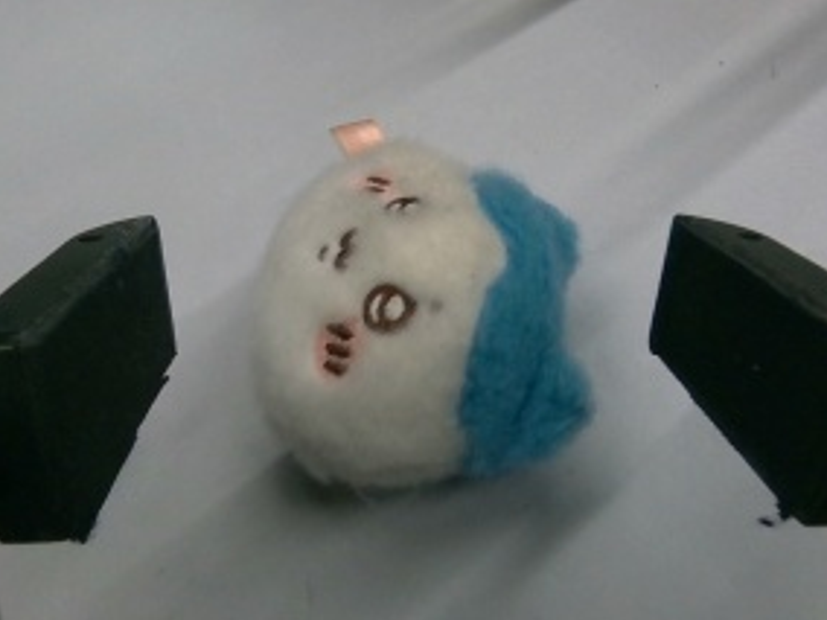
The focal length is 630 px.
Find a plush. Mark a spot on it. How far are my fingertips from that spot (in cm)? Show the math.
Where the fingertips would meet: pixel (409, 267), depth ≈ 10.8 cm
Plush: pixel (414, 333), depth ≈ 9.4 cm
Ahead = object depth − fingertip depth = 9.4 − 10.8 = -1.4 cm
Right of the fingertips ≈ 0.0 cm
Down from the fingertips ≈ 1.0 cm
Distance = √(ahead² + right² + down²) = √((-1.4)² + 0.0² + 1.0²) = 1.7 cm
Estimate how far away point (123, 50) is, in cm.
19.1
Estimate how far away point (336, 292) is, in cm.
9.8
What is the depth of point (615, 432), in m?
0.117
